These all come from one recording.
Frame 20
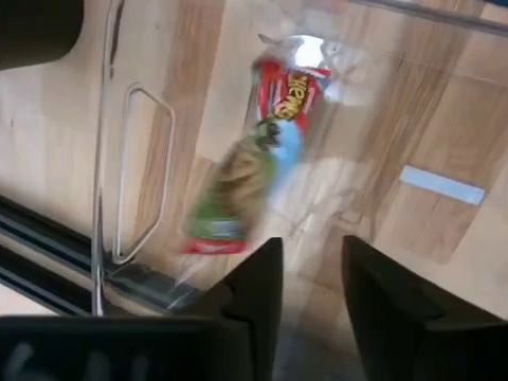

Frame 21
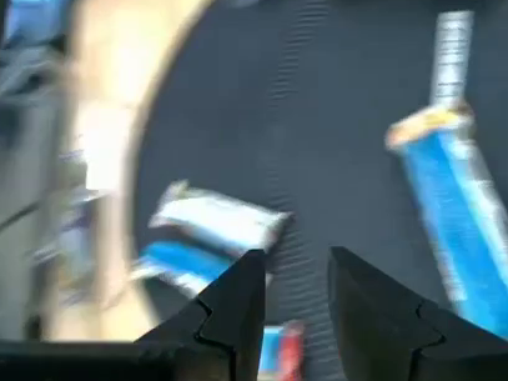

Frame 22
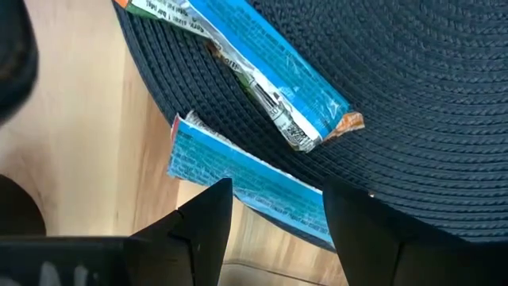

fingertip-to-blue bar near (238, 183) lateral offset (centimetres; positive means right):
-2.0
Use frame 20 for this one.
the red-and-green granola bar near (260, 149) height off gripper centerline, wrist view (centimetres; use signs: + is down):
-0.8
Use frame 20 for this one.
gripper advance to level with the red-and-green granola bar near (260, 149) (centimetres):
11.3
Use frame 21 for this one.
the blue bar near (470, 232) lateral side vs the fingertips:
right
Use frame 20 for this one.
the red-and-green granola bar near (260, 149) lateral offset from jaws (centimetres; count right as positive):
-2.4
